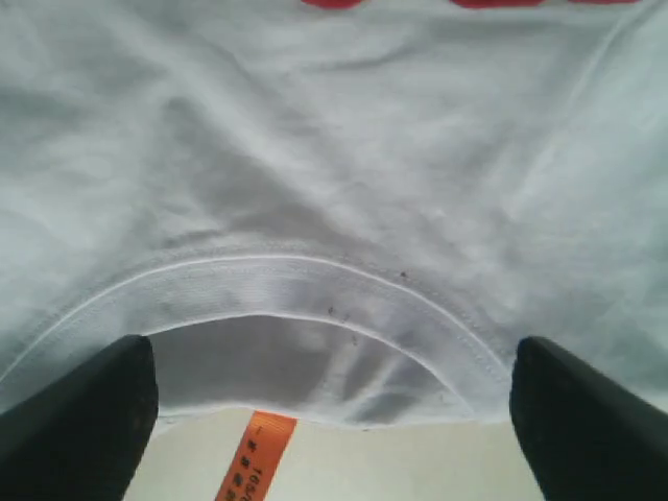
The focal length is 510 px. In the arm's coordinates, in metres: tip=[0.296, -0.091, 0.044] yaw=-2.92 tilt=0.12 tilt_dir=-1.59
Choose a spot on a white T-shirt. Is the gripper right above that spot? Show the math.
White T-shirt: pixel (335, 206)
Spot straight below the gripper: (324, 285)
Gap right in the picture ≈ 0.004 m
Gap up in the picture ≈ 0.027 m
Picture right, in the arm's axes = (cos(yaw), sin(yaw)) = (cos(-2.92), sin(-2.92)) = (-0.976, -0.220)
Picture up, in the arm's axes = (-sin(yaw), cos(yaw)) = (0.220, -0.976)
Move = gap right * picture right + gap up * picture up = 0.004 * (-0.976, -0.220) + 0.027 * (0.220, -0.976) = (0.002, -0.027) m
Target = tip + move = (0.296, -0.091) + (0.002, -0.027) = (0.298, -0.118) m
Distance to move = sqrt(0.002^2 + (-0.027)^2) = 0.027 m
Lined up (within 0.02 m)? 0.027 >= 0.02, so no
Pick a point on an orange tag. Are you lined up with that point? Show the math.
Orange tag: pixel (267, 433)
Spot straight below the gripper: (324, 285)
Gap right in the picture ≈ -0.017 m
Gap up in the picture ≈ -0.047 m
Picture right, in the arm's axes = (cos(yaw), sin(yaw)) = (cos(-2.92), sin(-2.92)) = (-0.976, -0.220)
Picture up, in the arm's axes = (-sin(yaw), cos(yaw)) = (0.220, -0.976)
Move = gap right * picture right + gap up * picture up = -0.017 * (-0.976, -0.220) + (-0.047) * (0.220, -0.976) = (0.006, 0.050) m
Target = tip + move = (0.296, -0.091) + (0.006, 0.050) = (0.302, -0.041) m
Distance to move = sqrt(0.006^2 + 0.050^2) = 0.050 m
Lined up (within 0.02 m)? 0.050 >= 0.02, so no
